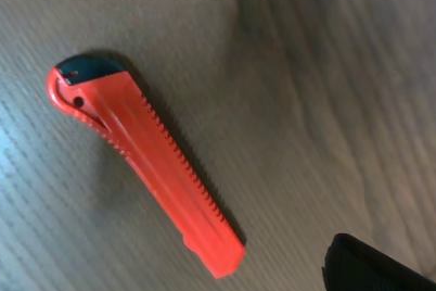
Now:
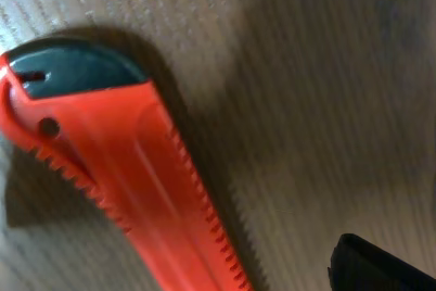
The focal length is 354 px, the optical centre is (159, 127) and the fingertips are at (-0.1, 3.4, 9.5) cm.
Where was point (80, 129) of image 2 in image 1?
[95, 99]
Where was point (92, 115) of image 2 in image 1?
[100, 90]
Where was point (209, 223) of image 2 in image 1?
[175, 151]
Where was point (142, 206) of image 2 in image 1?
[133, 140]
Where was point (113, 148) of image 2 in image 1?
[112, 107]
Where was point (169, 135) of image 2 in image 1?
[140, 98]
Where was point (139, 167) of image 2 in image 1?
[127, 117]
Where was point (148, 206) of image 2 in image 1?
[136, 140]
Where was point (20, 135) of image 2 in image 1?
[64, 106]
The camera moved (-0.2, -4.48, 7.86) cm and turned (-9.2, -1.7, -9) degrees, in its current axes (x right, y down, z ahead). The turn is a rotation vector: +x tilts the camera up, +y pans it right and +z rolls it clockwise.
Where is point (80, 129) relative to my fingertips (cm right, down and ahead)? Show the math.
In image 1: (95, 99)
Lens distortion: small
Without the rotation = (95, 99) rotated by (9.2, 1.7, 9) degrees = (114, 32)
Shift in y = 32 - 129 = -97 px
Pixels from centre = 32 - 127 = -95 px
Depth = (focal length · move down - pixels from centre · move ahead) / shift = (354 · (-4.48) - (-95) · 7.86) / (-97) = (-1585.92 - (-746.7)) / (-97) = -839.22 / (-97) = 8.7 cm
Right of the camera = (x - centre x) · depth / focal length = (80 - 159) · 8.7 / 354 = -1.9 cm
Down from the camera = (y - centre y) · depth / focal length = (129 - 127) · 8.7 / 354 = 0.0 cm
Offset = (right, down, depth) - fingertips = (-1.9, 0.0, 8.7) - (-0.1, 3.4, 9.5) = (-1.8, -3.4, -0.8) cm
Between the fingers? no
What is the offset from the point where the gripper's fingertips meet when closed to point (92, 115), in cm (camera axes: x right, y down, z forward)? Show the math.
In image 1: (100, 90)
Lens distortion: small
Without the rotation = (100, 90) rotated by (9.2, 1.7, 9) degrees = (120, 23)
Shift in y = 23 - 115 = -92 px
Pixels from centre = 23 - 127 = -104 px
Depth = (focal length · move down - pixels from centre · move ahead) / shift = (354 · (-4.48) - (-104) · 7.86) / (-92) = (-1585.92 - (-817.44)) / (-92) = -768.48 / (-92) = 8.4 cm
Right of the camera = (x - centre x) · depth / focal length = (92 - 159) · 8.4 / 354 = -1.6 cm
Down from the camera = (y - centre y) · depth / focal length = (115 - 127) · 8.4 / 354 = -0.3 cm
Offset = (right, down, depth) - fingertips = (-1.6, -0.3, 8.4) - (-0.1, 3.4, 9.5) = (-1.5, -3.7, -1.1) cm
Between the fingers? no
